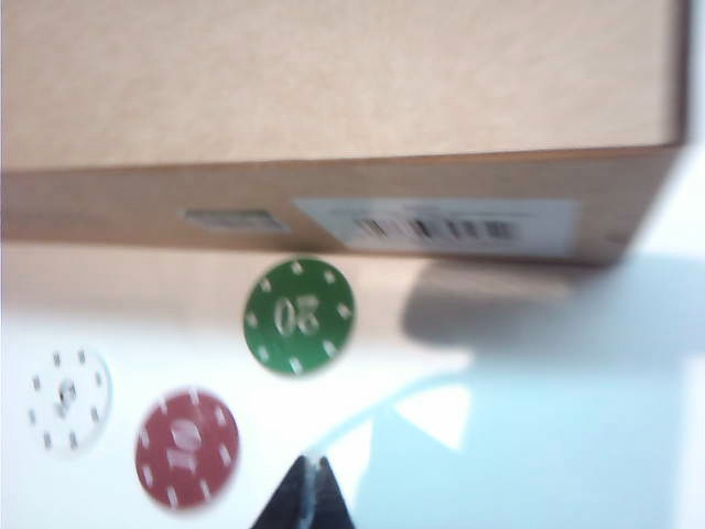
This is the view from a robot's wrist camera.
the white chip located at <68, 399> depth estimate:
183 millimeters
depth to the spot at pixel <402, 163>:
88 millimeters
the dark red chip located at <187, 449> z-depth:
162 millimeters
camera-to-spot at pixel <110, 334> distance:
185 millimeters
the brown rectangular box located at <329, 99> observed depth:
94 millimeters
